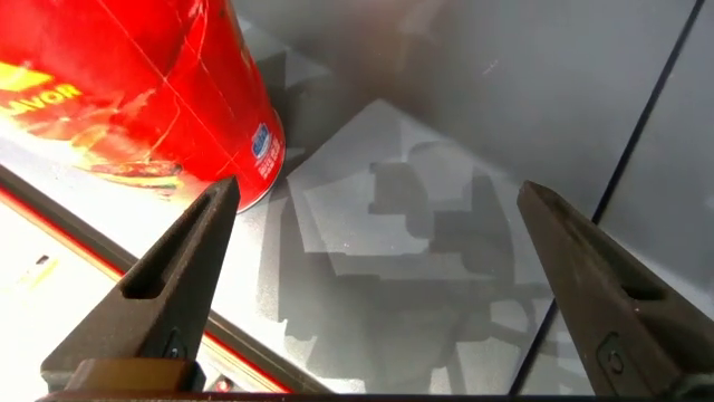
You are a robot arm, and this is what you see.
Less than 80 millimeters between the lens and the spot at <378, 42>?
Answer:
No.
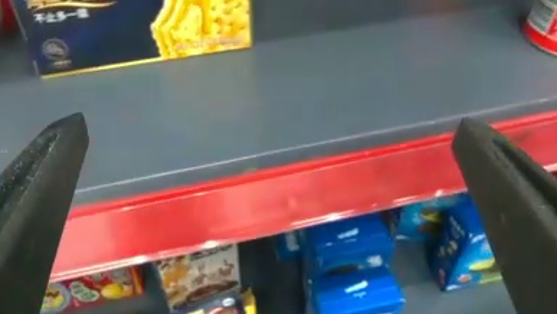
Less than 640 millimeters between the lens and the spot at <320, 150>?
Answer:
Yes.
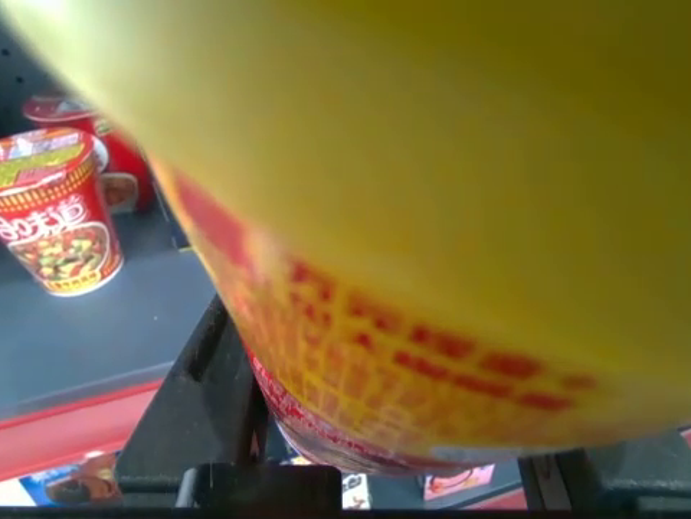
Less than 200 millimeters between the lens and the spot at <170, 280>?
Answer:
No.
